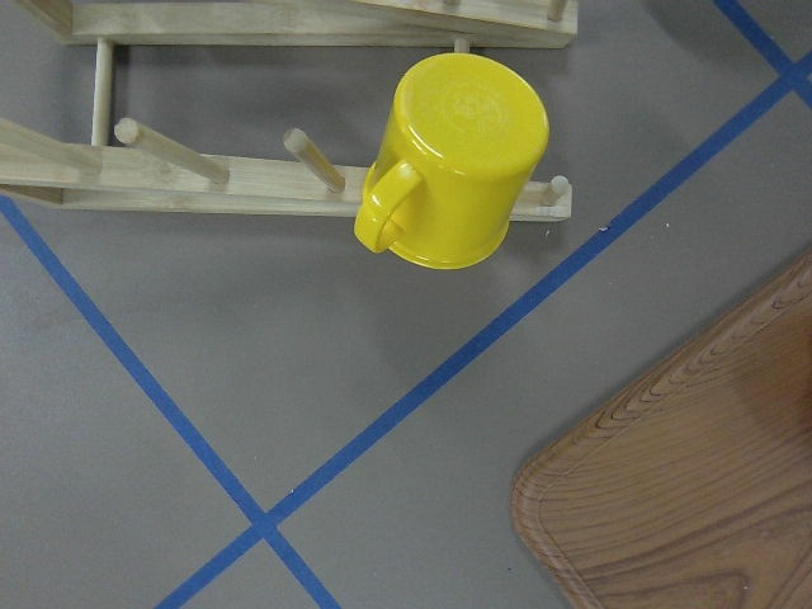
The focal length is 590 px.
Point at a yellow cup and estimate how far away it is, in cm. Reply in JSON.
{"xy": [466, 136], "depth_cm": 23.3}
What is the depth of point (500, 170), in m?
0.231
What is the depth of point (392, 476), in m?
0.344
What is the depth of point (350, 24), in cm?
32.8
